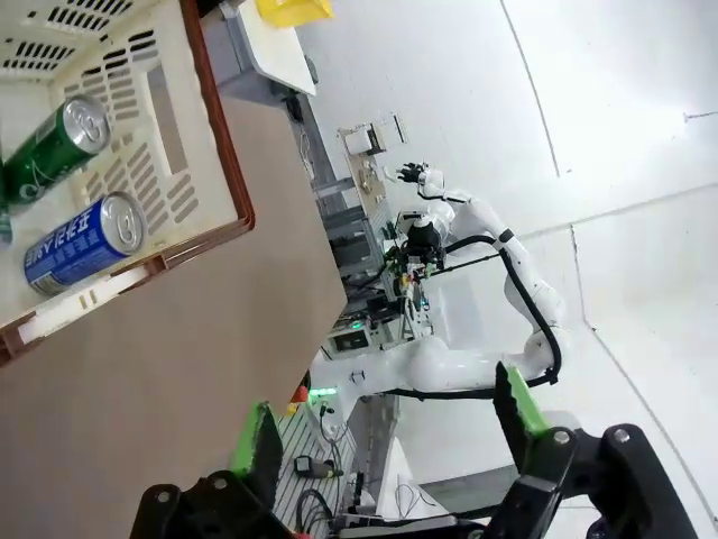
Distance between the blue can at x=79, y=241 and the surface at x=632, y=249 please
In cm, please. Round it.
430 cm
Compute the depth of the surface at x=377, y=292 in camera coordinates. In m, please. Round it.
2.68 m
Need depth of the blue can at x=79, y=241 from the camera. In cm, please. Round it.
25 cm
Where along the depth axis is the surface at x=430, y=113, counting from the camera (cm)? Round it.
334 cm
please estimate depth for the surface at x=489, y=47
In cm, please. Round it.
300 cm
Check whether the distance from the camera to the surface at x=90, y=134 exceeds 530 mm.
no
